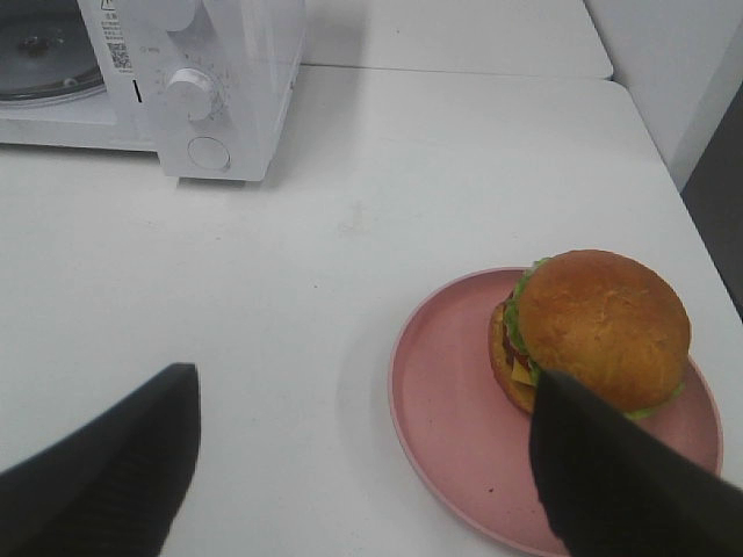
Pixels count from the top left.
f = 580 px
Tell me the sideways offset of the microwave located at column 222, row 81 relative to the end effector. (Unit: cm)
left: 10.9
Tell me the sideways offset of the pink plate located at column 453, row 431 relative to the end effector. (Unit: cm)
right: 5.7
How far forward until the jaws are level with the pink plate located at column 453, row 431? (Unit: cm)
20.8
